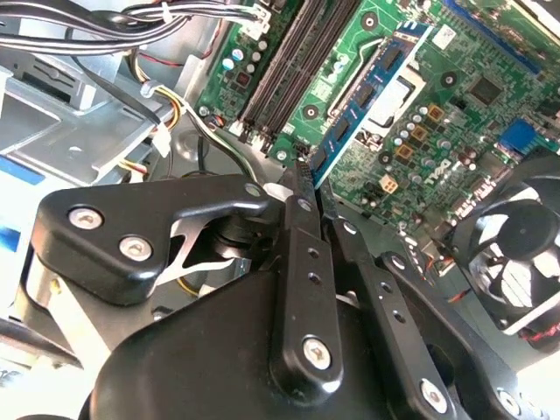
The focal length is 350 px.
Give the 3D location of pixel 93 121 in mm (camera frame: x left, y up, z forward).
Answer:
(104, 48, 193)

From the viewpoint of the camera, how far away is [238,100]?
27.2cm

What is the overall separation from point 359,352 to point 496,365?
4.1 centimetres

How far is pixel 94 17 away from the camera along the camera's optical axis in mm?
176

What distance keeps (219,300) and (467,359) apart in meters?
0.068

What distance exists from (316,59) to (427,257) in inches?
7.56

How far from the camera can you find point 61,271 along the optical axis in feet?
0.238

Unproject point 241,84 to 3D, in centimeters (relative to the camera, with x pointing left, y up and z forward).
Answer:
(2.8, 9.2, 25.8)

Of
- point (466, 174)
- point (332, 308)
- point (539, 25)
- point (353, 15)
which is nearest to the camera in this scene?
point (332, 308)

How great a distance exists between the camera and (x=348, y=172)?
299 millimetres

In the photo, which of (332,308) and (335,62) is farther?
(335,62)

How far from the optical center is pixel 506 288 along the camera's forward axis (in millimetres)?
207

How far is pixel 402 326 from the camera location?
3.26 inches

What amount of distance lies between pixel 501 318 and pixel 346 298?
15.0 cm

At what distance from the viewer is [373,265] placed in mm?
108

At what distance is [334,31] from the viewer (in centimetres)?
23.9

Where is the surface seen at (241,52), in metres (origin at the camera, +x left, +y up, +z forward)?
(0.026, 0.110, 0.246)

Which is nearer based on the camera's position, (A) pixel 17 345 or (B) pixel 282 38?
(A) pixel 17 345

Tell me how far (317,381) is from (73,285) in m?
0.053

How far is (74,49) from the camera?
183mm

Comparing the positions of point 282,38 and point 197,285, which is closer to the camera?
point 282,38

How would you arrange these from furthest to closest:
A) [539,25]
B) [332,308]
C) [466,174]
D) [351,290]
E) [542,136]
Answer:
[466,174] → [542,136] → [539,25] → [351,290] → [332,308]

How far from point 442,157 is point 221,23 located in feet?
0.672
